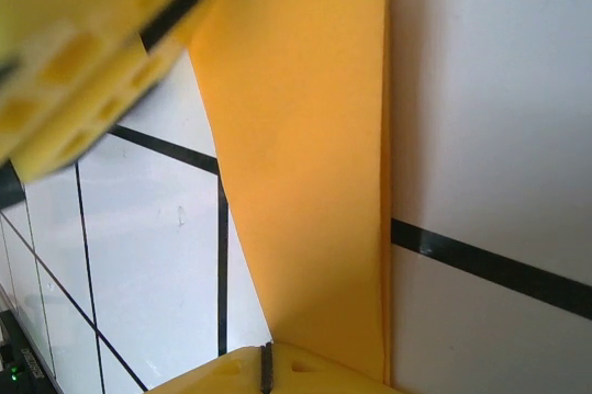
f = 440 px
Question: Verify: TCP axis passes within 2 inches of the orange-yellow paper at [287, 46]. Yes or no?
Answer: no

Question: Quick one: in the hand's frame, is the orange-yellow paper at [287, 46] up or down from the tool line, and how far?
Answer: 2.5 inches up

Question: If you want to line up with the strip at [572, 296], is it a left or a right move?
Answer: right

